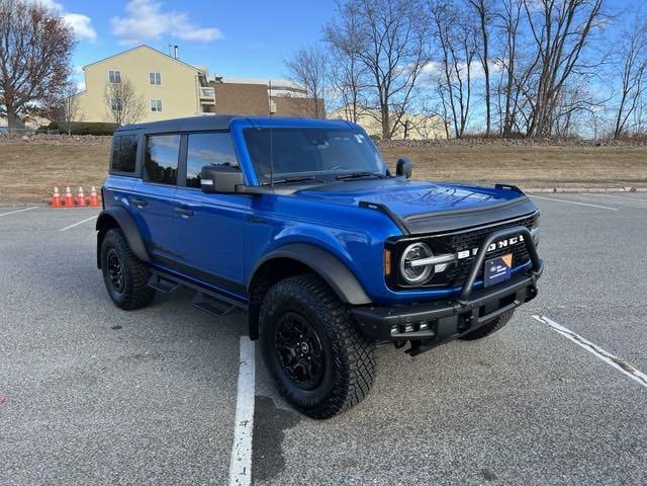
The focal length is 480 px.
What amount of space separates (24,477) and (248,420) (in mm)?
1158

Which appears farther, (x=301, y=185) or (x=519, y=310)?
(x=519, y=310)

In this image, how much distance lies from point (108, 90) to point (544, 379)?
50839mm

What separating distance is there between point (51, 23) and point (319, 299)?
43.2 metres

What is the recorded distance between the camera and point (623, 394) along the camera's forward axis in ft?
10.5

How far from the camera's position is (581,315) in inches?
183

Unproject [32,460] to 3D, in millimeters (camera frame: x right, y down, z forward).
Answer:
(-1535, 1145, 2537)

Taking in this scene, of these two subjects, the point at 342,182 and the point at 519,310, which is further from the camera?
the point at 519,310

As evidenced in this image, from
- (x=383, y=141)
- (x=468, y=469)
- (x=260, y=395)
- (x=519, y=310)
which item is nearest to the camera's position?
(x=468, y=469)

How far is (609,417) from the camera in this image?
2918 millimetres

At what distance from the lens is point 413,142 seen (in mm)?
27094

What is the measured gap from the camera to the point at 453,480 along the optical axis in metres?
2.40

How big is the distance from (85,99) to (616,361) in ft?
174

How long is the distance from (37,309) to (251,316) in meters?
2.82

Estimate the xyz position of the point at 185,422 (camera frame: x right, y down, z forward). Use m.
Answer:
(-0.83, 1.08, 2.88)

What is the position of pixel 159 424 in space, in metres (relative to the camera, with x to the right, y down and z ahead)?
(-0.98, 1.08, 2.87)

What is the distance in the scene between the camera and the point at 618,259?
22.4 ft

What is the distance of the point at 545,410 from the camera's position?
9.86 feet

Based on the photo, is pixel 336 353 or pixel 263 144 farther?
pixel 263 144

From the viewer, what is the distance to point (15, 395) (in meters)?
3.18

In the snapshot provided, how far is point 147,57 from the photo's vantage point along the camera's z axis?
49.8 meters

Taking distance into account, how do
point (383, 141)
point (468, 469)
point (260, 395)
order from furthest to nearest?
1. point (383, 141)
2. point (260, 395)
3. point (468, 469)

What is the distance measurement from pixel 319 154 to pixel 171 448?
2358mm
